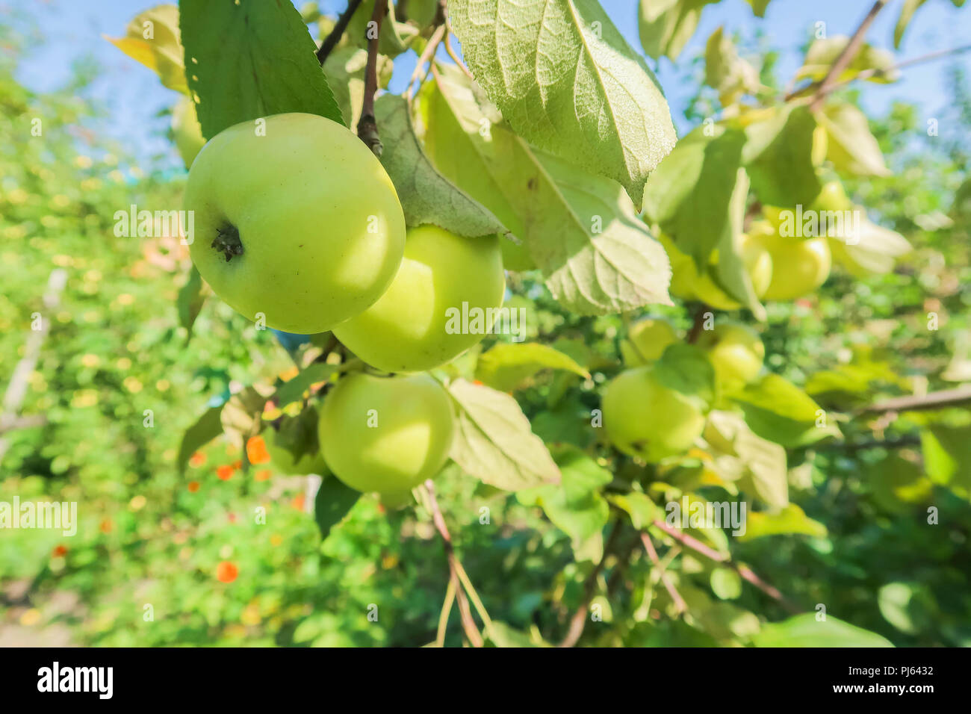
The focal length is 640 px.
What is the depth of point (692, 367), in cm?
26.3
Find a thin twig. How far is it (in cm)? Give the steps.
Location: (453, 568)
Edges: (428, 479), (476, 646)
Size in pixels = √((476 - 428)² + (646 - 479)²) = 174 px
Real size ≈ 7.6 cm
Depth = focal length × real size / size in pixels = 640 × 7.6 / 174 = 28.0 cm
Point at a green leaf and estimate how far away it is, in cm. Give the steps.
Location: (556, 210)
Edges: (433, 91), (668, 303)
Size in pixels = √((668 - 433)² + (303 - 91)²) = 316 px
Real size ≈ 8.8 cm
Depth = focal length × real size / size in pixels = 640 × 8.8 / 316 = 17.8 cm
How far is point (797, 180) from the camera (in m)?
0.235
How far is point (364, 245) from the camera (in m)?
0.111
